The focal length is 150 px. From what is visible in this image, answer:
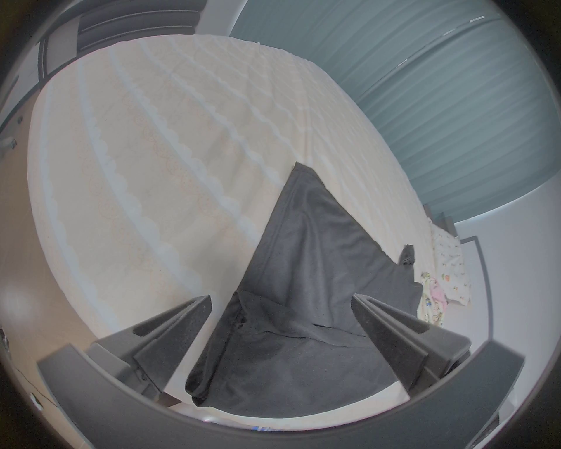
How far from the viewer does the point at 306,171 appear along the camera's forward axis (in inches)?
8.53

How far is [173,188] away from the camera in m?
0.13

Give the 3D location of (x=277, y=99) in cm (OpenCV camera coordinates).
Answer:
(-0.5, -27.4, 27.6)

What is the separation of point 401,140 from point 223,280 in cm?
167.5

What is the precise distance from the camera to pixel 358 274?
8.99 inches

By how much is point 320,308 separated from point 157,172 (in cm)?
23.5

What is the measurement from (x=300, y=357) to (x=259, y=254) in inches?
4.84

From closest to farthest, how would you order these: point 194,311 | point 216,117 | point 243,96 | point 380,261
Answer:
point 194,311 → point 216,117 → point 243,96 → point 380,261

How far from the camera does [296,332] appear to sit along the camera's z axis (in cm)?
13.9

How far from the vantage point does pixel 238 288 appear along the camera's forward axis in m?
0.13

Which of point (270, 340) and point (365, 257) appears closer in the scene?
point (270, 340)

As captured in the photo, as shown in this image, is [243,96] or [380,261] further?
[380,261]

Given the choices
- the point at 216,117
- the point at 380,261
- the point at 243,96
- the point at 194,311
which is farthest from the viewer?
the point at 380,261

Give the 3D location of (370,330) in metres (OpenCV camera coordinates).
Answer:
(0.049, 0.057, 0.064)

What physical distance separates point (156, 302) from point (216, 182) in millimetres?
129

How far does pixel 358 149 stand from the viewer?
440 mm

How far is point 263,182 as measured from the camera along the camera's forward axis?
0.19 meters

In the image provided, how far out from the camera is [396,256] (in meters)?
0.36

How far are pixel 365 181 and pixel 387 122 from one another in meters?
1.23

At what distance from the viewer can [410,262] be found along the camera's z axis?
0.37m

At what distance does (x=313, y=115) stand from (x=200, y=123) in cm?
29.9

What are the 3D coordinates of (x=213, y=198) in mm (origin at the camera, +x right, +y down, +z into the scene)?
(-69, -27, 147)
